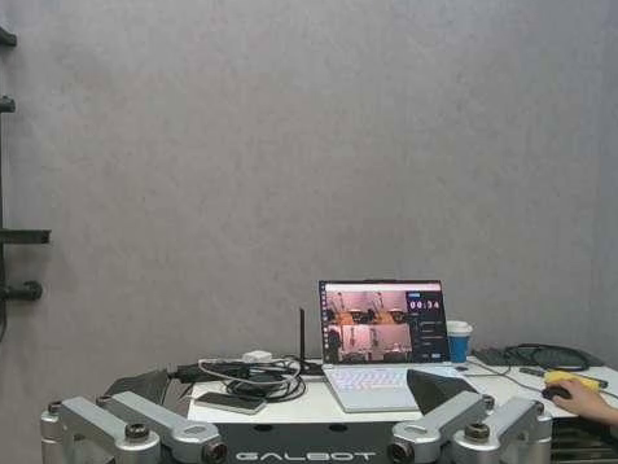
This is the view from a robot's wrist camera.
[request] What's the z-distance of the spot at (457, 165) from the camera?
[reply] Around 1.62 m.
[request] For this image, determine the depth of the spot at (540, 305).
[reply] Around 1.68 m.
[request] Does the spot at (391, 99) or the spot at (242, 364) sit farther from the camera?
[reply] The spot at (391, 99).
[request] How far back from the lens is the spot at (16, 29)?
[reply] Around 1.41 m.
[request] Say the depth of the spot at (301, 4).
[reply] Around 1.54 m.
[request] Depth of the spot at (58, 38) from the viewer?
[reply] Around 1.43 m.
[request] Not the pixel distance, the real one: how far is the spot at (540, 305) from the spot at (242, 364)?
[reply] Around 0.99 m.
